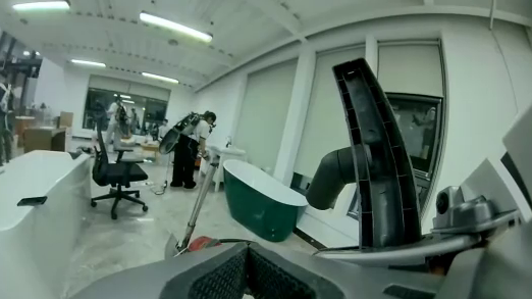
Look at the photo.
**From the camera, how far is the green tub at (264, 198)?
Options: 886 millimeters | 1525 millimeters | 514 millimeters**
1525 millimeters

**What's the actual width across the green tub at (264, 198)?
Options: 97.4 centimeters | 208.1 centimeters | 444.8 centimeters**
97.4 centimeters

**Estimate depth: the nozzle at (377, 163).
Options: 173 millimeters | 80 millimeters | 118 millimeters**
118 millimeters

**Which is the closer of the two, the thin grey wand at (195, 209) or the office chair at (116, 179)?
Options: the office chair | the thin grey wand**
the thin grey wand

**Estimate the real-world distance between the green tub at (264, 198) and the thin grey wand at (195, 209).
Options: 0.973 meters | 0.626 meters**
0.973 meters

